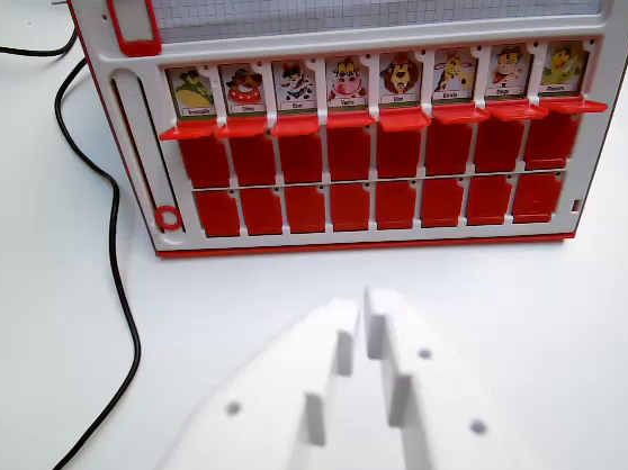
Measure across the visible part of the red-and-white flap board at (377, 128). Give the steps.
Actual size: about 30.8 cm
Edges: (110, 128), (608, 128)
Size in the image = 608 - 110 = 498 px
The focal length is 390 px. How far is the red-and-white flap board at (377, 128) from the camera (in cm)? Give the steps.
Distance from the camera = focal length * actual size / size in the image = 390 * 30.8 / 498 = 24.1 cm
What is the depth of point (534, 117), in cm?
22.5
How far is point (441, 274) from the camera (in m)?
0.286
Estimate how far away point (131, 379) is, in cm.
27.6
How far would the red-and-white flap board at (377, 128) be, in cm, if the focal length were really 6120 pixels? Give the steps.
Distance from the camera = focal length * actual size / size in the image = 6120 * 30.8 / 498 = 378.5 cm
